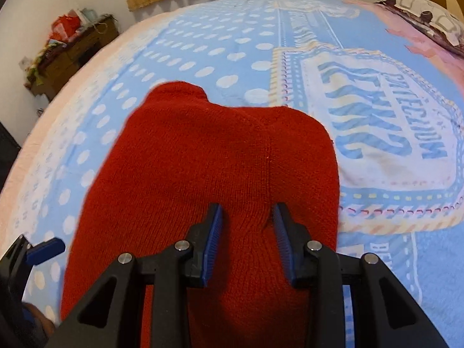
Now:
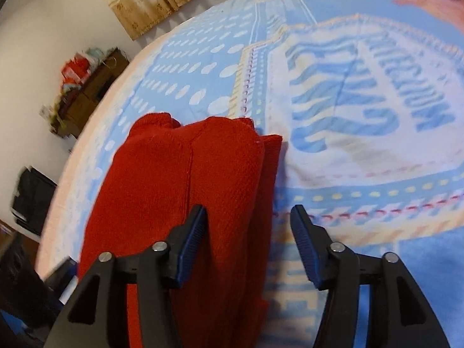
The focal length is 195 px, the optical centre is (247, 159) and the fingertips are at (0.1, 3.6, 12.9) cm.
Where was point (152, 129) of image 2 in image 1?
[189, 100]
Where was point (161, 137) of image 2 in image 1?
[215, 111]
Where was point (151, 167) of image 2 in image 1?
[200, 143]
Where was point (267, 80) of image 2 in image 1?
[304, 86]
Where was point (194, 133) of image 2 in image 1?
[266, 118]
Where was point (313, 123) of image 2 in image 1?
[350, 134]
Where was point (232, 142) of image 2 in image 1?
[317, 138]
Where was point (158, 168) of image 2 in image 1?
[213, 146]
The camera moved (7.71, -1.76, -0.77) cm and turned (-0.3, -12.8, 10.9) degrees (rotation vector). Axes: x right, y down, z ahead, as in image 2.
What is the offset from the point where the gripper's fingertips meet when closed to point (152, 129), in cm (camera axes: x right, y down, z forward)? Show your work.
Same point in image 1: (189, 100)
Lens distortion: significant, but it mostly cancels in the depth
Without the rotation = (189, 100) rotated by (0.3, 12.8, -10.9) degrees = (224, 109)
Parallax in x = 224 − 152 = 72 px
Pixels from centre = 224 − 247 = -23 px
Depth = (focal length × move right − pixels from centre × move ahead) ÷ parallax = (195 × 7.71 − (-23) × (-0.77)) ÷ 72 = (1503.45 − 17.71) ÷ 72 = 1485.74 ÷ 72 = 20.6 cm
Right of the camera ≈ -11.1 cm
Down from the camera ≈ -3.4 cm
Offset = (right, down, depth) − fingertips = (-11.1, -3.4, 20.6) − (0.1, 3.6, 12.9) = (-11.2, -7.0, 7.7) cm
Between the fingers? no
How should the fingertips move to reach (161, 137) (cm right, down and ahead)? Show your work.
Same point in image 1: (215, 111)
Lens distortion: small
Without the rotation = (215, 111) rotated by (0.3, 12.8, -10.9) degrees = (250, 113)
Parallax in x = 250 − 161 = 89 px
Pixels from centre = 250 − 247 = 3 px
Depth = (focal length × move right − pixels from centre × move ahead) ÷ parallax = (195 × 7.71 − 3 × (-0.77)) ÷ 89 = (1503.45 − (-2.31)) ÷ 89 = 1505.76 ÷ 89 = 16.9 cm
Right of the camera ≈ -8.0 cm
Down from the camera ≈ -2.1 cm
Offset = (right, down, depth) − fingertips = (-8.0, -2.1, 16.9) − (0.1, 3.6, 12.9) = (-8.1, -5.7, 4.0) cm
Between the fingers? no
